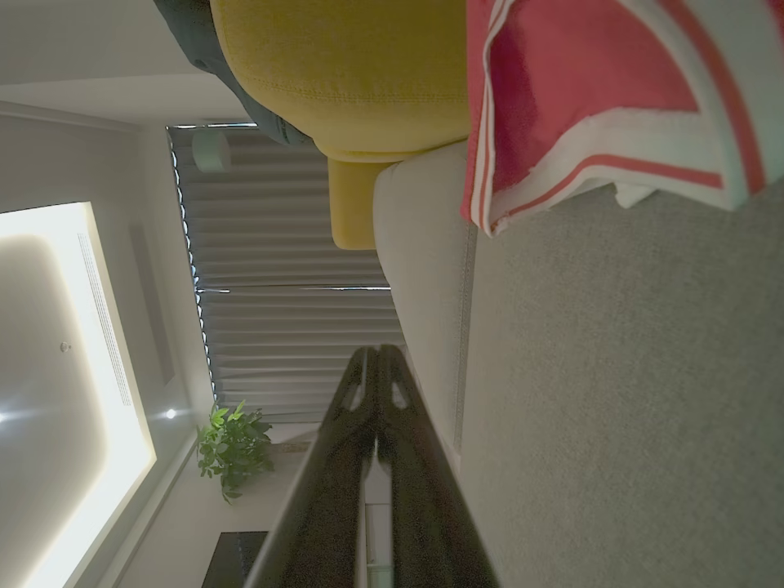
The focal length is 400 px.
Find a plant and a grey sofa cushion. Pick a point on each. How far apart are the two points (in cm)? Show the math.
Plant: pixel (233, 439), depth ≈ 384.1 cm
Grey sofa cushion: pixel (679, 398), depth ≈ 14.6 cm
Difference in the image plane ≈ 180.0 cm
Depth difference = 384.1 - 14.6 = 369.5 cm
Straight-line distance = √(difference in the image plane² + depth difference²) = √(180.0² + 369.5²) = 411.0 cm
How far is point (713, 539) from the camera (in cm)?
13.4
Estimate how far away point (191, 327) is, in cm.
391.5
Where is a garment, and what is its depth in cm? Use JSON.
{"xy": [204, 51], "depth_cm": 98.8}
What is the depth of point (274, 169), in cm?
361.0
